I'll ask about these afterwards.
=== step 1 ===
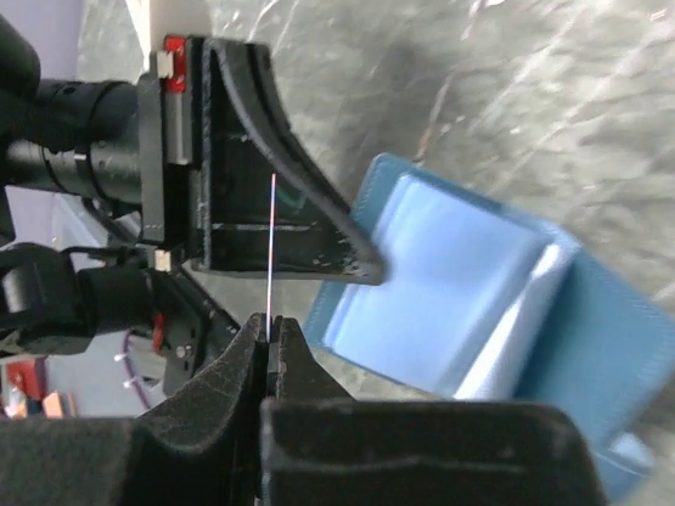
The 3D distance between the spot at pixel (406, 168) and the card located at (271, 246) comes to 6.8 cm.
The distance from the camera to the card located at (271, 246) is 23.5 cm.
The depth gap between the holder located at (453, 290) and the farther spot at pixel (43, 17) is 34.8 cm.
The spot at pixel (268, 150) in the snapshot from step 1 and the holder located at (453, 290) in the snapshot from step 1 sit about 9.6 cm from each other.
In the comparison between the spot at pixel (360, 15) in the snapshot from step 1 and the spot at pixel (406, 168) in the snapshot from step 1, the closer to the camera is the spot at pixel (406, 168) in the snapshot from step 1.
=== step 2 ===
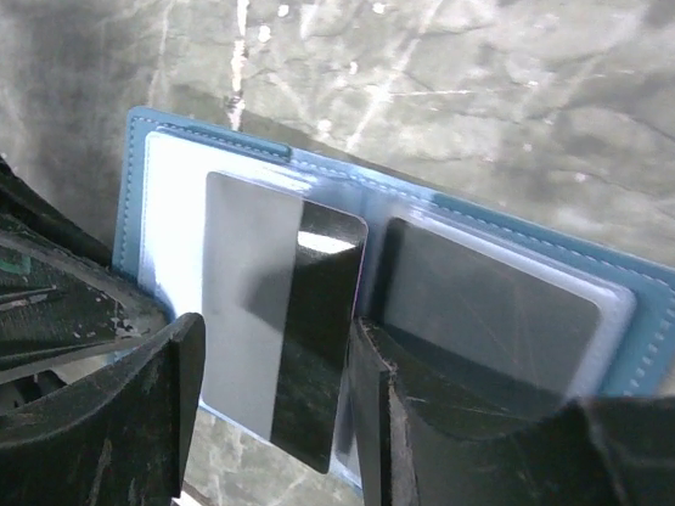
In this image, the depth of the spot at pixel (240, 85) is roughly 15.7 cm.
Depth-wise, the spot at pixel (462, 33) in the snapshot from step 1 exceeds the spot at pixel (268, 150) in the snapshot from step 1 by 3.9 cm.
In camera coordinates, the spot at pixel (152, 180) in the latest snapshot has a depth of 16.6 cm.
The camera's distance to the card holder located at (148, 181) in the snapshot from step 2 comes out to 16.7 cm.
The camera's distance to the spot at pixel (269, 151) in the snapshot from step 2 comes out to 15.4 cm.
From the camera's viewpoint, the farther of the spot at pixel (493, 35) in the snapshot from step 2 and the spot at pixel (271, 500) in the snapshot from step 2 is the spot at pixel (271, 500) in the snapshot from step 2.
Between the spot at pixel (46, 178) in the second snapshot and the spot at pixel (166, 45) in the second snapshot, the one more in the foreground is the spot at pixel (166, 45) in the second snapshot.
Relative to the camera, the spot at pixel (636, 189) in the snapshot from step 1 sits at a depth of 21.0 cm.
